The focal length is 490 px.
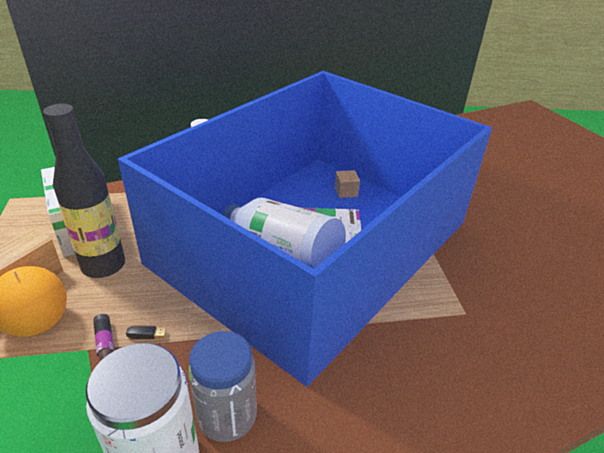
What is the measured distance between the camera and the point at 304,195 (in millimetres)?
826

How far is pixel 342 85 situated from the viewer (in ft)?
2.647

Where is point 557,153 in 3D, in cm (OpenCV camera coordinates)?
(51.6, -14.7, 98.5)

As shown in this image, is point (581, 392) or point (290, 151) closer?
point (581, 392)

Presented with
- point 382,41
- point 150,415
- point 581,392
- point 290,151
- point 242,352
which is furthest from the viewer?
point 382,41

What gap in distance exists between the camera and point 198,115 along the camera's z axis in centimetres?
107.9

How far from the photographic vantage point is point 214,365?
0.436m

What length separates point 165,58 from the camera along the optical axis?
97.7 cm

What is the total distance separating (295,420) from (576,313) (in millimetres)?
402

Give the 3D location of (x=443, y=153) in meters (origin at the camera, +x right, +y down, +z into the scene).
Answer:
(0.216, -0.111, 0.744)

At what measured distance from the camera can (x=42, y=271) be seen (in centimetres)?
56.9

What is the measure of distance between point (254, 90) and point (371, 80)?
1.027 ft

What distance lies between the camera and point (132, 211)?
0.622m

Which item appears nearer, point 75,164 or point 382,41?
point 75,164

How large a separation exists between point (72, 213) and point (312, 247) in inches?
11.67

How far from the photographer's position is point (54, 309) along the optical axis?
56.0 cm

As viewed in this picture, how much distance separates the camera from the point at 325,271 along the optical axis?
1.464 feet

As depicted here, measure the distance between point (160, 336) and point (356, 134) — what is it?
466 millimetres

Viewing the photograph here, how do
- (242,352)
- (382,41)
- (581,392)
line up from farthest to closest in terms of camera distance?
(382,41) > (581,392) > (242,352)

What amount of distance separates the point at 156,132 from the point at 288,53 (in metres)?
0.340

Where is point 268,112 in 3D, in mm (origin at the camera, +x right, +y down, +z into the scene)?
(-52, -176, 750)

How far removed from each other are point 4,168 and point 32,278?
2.154 meters
